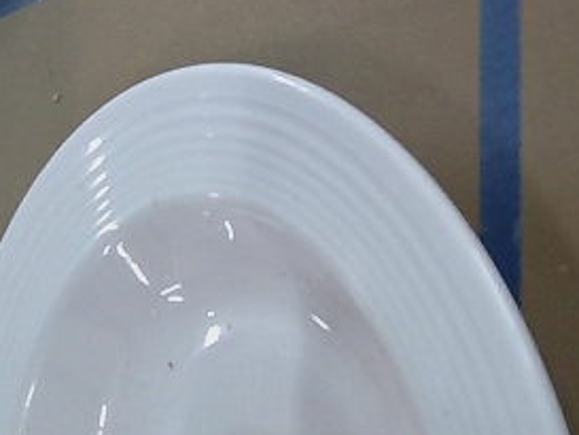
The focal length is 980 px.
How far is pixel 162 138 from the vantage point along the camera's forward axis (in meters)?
0.233

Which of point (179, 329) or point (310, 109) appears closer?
point (310, 109)

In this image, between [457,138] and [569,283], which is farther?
[457,138]

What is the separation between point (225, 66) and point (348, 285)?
0.058 metres

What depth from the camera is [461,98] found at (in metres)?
0.209

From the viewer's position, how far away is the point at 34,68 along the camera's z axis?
1.189ft

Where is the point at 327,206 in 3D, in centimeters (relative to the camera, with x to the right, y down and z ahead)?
(0.7, -0.2, 18.9)

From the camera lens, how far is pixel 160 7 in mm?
302

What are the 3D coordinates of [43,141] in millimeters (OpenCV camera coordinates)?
(-89, -28, 353)

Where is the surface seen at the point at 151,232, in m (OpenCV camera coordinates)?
(-0.035, 0.004, 0.245)

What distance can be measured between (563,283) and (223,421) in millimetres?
97

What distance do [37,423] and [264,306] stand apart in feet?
0.296

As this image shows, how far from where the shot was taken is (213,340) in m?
0.248

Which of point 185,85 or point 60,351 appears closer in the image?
point 185,85

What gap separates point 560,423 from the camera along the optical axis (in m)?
0.145

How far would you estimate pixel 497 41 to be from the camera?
20.3cm

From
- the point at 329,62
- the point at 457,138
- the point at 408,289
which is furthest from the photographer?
the point at 329,62

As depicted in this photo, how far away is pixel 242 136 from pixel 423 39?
4.7 centimetres

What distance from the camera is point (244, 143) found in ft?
0.686

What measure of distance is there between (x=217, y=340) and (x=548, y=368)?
0.293ft

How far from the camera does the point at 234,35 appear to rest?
0.272 m

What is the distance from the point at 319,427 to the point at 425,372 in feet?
0.184

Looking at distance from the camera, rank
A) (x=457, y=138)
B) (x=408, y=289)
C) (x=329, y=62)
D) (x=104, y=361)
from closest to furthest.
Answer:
(x=408, y=289) < (x=457, y=138) < (x=329, y=62) < (x=104, y=361)
